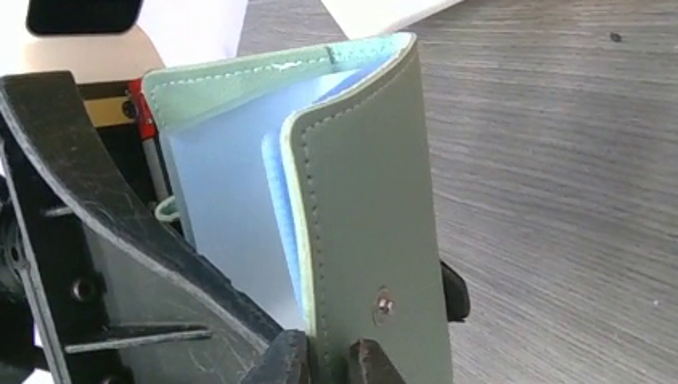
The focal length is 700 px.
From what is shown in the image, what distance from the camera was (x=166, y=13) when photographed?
28.04 inches

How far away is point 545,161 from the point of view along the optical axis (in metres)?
0.314

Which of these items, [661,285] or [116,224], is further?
[661,285]

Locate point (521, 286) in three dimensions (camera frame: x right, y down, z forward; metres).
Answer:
(0.083, 0.043, 0.312)

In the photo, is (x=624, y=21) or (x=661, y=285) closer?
(x=661, y=285)

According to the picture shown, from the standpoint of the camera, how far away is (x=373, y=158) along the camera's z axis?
0.143 meters

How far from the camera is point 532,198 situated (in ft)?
1.037

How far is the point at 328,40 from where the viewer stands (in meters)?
0.518

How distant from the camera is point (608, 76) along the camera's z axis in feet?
0.960

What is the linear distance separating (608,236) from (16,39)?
22.7cm

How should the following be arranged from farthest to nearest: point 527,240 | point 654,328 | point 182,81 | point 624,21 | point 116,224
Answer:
point 527,240 → point 624,21 → point 654,328 → point 182,81 → point 116,224

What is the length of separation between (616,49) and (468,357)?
0.153 m

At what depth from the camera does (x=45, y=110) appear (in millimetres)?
191

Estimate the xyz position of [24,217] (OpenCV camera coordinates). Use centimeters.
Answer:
(-8.5, 0.7, 18.8)

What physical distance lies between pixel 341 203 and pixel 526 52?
230 mm

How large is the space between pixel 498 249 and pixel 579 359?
0.070 m

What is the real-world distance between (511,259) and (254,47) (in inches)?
15.51

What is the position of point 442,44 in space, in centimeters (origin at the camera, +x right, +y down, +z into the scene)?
(5.7, -8.1, 39.6)

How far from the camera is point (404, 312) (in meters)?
0.158

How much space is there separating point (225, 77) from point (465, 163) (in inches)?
7.39

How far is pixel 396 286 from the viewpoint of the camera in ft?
0.508

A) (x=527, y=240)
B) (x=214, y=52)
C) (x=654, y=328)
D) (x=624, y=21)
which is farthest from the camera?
(x=214, y=52)

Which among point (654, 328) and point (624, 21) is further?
point (624, 21)
